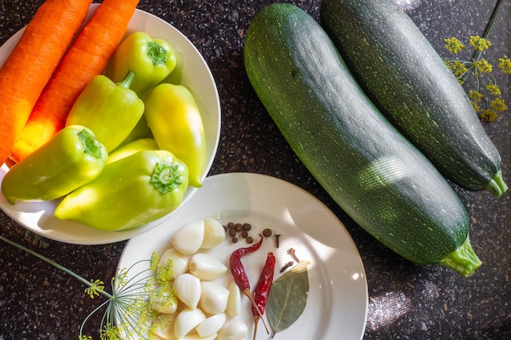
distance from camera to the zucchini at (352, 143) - 59 cm
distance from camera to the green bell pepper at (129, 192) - 54 cm
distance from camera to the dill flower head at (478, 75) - 67 cm
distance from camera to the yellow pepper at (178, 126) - 56 cm
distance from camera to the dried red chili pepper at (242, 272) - 62 cm
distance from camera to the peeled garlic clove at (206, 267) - 61 cm
